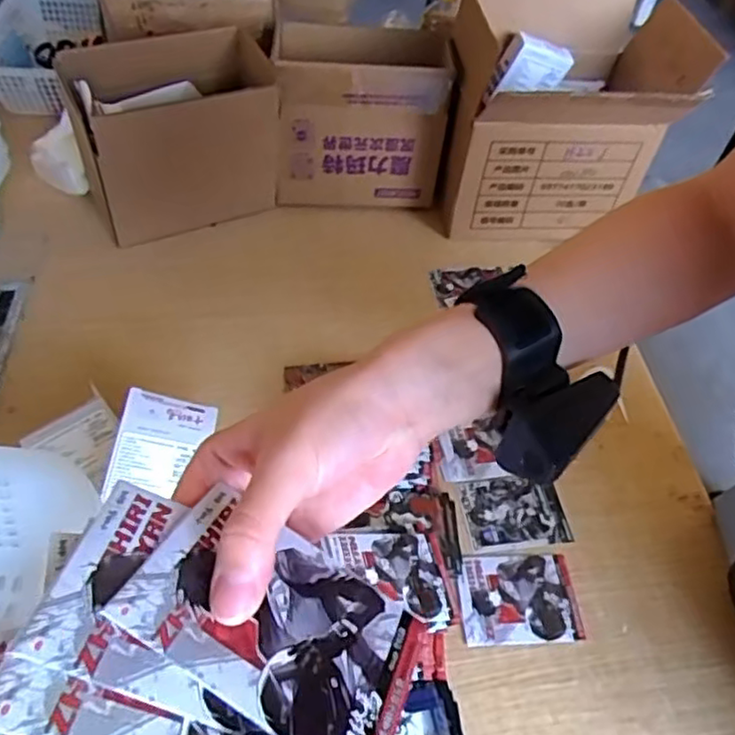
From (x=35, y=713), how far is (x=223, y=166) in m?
0.682

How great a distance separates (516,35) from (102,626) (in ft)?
2.726

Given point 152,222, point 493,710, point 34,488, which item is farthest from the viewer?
point 152,222

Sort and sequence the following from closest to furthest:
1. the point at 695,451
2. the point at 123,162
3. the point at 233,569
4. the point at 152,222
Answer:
the point at 233,569
the point at 123,162
the point at 152,222
the point at 695,451

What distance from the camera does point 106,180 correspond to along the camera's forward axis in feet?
2.326

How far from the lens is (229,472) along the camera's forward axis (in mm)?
274

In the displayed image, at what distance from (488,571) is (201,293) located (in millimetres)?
440

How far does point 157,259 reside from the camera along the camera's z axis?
2.581ft

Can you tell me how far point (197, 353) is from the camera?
707 mm

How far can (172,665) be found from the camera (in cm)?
21.1

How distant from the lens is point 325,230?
852mm

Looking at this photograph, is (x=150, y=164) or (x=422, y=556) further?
(x=150, y=164)

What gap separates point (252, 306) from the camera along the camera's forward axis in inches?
29.77

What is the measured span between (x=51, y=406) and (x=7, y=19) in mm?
762

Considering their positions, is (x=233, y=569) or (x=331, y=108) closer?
(x=233, y=569)

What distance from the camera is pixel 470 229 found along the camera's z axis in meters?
0.843

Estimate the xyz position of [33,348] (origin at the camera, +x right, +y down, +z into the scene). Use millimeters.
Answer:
(-354, -21, 684)

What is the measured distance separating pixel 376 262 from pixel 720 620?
1.724 ft

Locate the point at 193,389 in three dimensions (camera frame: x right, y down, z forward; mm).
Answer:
(-181, 22, 677)

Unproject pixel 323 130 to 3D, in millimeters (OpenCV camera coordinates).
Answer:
(-54, -292, 780)

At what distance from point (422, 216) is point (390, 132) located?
0.127 m

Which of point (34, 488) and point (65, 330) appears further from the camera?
point (65, 330)

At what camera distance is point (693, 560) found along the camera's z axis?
2.033 feet
